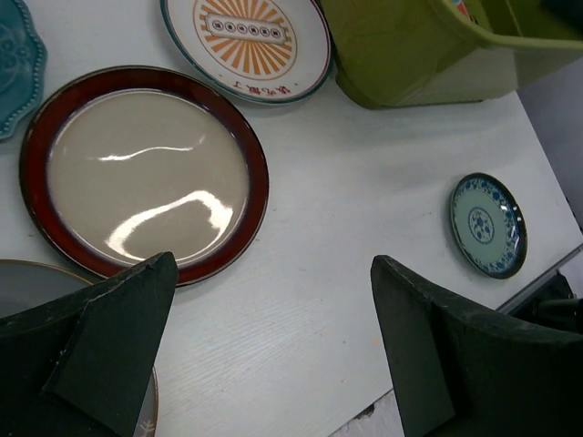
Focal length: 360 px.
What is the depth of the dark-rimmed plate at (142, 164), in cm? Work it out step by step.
Physical span ≈ 20.2 cm
Opposite edges: (20, 160), (268, 186)
Apparent span = √((268 - 20)² + (186 - 160)²) = 249 px
Depth = focal length × physical span / apparent span = 360 × 20.2 / 249 = 29.2 cm
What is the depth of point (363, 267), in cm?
40.2
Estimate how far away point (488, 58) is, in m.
0.36
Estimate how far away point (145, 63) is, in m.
0.35
